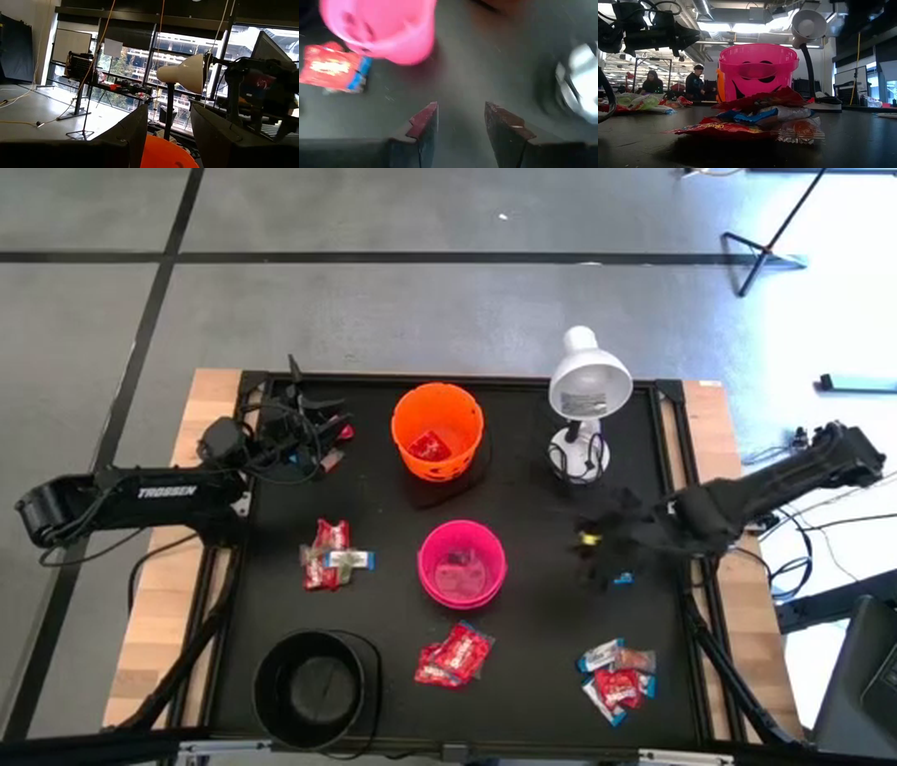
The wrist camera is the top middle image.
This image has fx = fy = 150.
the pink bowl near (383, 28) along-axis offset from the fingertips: 0.222 meters
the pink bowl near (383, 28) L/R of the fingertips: left
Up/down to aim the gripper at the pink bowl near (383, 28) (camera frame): up
